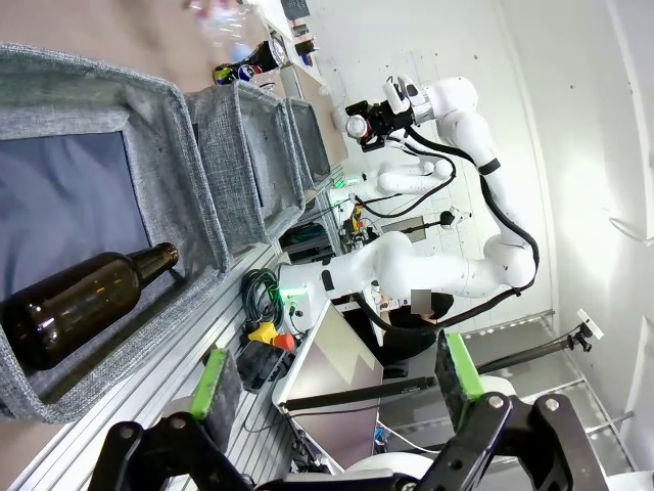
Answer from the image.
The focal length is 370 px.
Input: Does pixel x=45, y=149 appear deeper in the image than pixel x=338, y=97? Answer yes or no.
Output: no
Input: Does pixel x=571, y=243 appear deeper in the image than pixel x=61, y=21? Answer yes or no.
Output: yes
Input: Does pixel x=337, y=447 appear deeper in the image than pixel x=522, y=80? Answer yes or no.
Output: no
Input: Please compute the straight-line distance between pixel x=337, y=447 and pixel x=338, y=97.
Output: 305 centimetres
